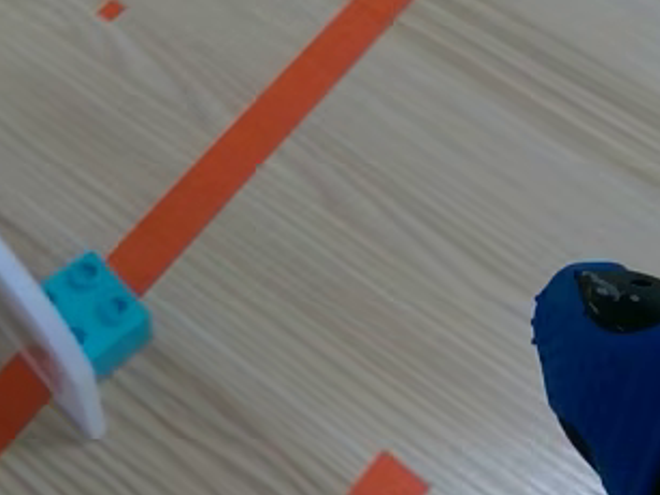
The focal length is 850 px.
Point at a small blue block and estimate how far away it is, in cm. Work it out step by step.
Position in the image: (97, 317)
Edges: (71, 261), (131, 356)
Apparent span = sqrt((131 - 71)^2 + (356 - 261)^2) = 112 px
Physical span: about 3.6 cm
Distance = focal length * physical span / apparent span = 850 * 3.6 / 112 = 27.3 cm
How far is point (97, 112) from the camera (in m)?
0.324
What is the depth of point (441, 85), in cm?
33.4
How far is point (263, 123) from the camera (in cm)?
32.4
